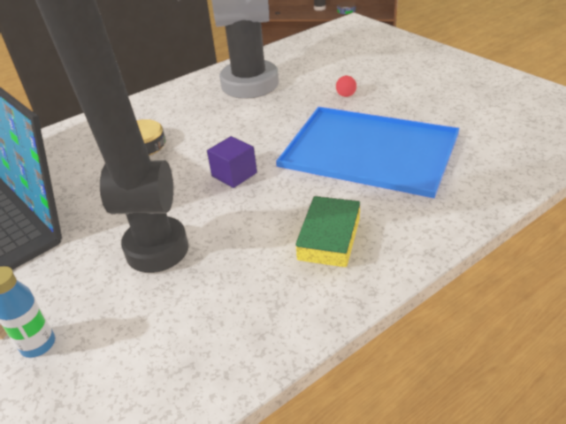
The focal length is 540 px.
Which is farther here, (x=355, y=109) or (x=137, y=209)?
(x=355, y=109)

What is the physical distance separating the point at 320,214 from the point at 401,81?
49.2 cm

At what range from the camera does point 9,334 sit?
2.065 ft

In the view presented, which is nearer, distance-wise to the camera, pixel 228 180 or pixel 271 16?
pixel 228 180

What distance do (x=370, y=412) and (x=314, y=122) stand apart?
67.1 cm

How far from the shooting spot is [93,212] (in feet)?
2.841

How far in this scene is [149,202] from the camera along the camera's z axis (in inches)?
26.73

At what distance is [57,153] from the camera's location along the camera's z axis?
1012mm

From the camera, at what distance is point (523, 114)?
99.8cm

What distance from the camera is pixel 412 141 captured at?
950 millimetres

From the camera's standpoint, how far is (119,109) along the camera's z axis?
597 millimetres

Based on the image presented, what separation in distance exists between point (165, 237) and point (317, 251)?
0.208m

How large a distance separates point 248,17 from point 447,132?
43.1 centimetres

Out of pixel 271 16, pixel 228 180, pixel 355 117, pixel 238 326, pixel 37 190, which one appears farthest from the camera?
pixel 271 16

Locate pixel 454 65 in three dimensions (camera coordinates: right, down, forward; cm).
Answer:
(36.8, -31.5, 116.9)

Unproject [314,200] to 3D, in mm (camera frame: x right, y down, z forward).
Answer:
(46, -18, 797)

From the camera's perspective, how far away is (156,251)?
0.733 metres

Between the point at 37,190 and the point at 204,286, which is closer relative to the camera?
the point at 204,286

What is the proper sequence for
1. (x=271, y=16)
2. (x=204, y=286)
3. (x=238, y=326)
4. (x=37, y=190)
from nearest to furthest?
(x=238, y=326) < (x=204, y=286) < (x=37, y=190) < (x=271, y=16)

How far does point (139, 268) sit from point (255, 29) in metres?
0.558

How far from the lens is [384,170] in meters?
0.890

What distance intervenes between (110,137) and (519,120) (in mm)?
729

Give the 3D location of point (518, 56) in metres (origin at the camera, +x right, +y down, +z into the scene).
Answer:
(1.105, -0.728, 2.547)
